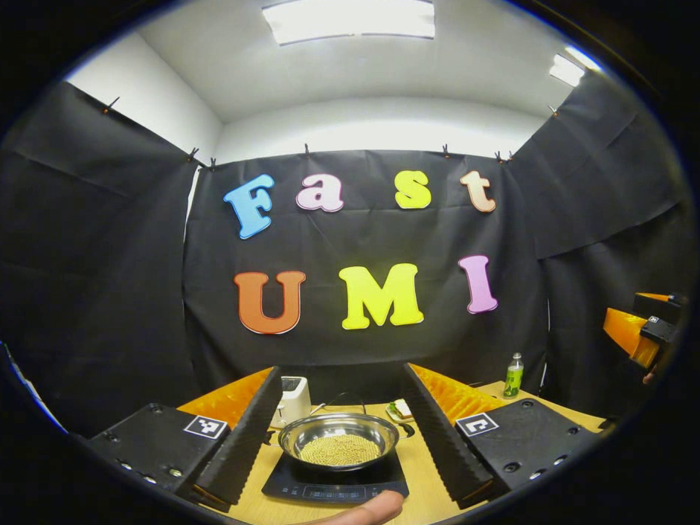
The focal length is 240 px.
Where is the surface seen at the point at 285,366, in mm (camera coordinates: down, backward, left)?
(473, -845, 259)

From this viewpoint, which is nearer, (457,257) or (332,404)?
(332,404)

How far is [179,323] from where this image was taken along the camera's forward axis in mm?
794

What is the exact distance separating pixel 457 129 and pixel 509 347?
1973 mm

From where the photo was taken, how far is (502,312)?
0.901 metres

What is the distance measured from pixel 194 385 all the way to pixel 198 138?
2280 millimetres

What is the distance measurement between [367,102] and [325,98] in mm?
463

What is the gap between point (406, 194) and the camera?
1.141 m

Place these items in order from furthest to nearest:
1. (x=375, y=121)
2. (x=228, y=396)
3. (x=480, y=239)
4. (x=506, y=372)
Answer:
(x=375, y=121) > (x=480, y=239) > (x=506, y=372) > (x=228, y=396)

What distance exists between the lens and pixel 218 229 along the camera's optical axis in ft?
3.300

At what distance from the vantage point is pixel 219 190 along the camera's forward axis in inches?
42.49

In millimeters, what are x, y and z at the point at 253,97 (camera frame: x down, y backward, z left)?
(-2020, -1780, 1018)

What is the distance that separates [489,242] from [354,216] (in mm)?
674

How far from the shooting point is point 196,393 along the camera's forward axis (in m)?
0.716

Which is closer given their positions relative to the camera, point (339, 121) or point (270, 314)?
point (270, 314)

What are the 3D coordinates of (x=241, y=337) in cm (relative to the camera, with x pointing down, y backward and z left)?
(34.8, -85.9, 44.6)

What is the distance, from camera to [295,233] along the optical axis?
1.037 meters

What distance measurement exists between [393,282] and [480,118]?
217.0 cm

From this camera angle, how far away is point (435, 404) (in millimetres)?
89

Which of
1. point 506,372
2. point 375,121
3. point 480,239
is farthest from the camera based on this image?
point 375,121

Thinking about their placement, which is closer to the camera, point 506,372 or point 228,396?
point 228,396

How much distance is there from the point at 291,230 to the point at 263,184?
0.340m

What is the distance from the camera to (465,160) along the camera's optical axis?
1199 millimetres
